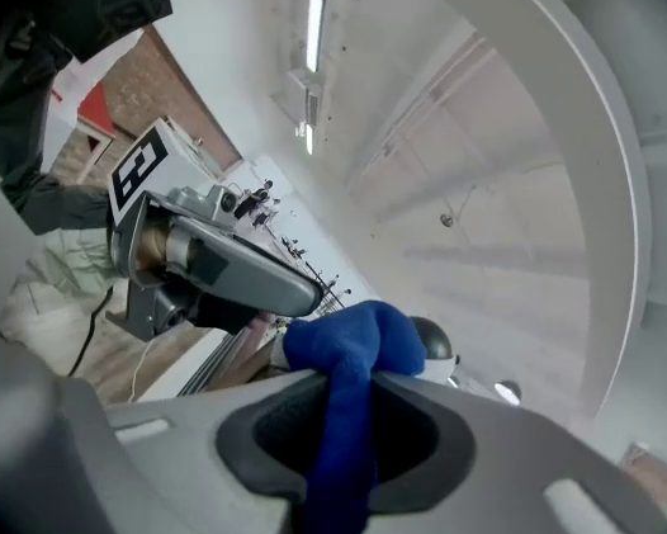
I'd like the distance from the camera to the point at [335, 121]. I need it in m. Use a full sentence.
From the viewpoint of this photo, the point at [335, 121] is 3.82 m away.

How far is the point at [382, 189] located from the point at [438, 275]? I need it in m. Use a full sentence.
A straight line from the point at [382, 189] to the point at [438, 275] would be 2.57 m long.

need distance the point at [335, 121] to the point at [330, 99]
I need it in m. Use a full sentence.
The Euclidean distance from the point at [335, 121] to the point at [330, 99] measures 0.53 m.

what is distance of the point at [346, 112] to the camera
I need it in m. Tell me briefly.
The camera depth at the point at [346, 112] is 3.30 m.

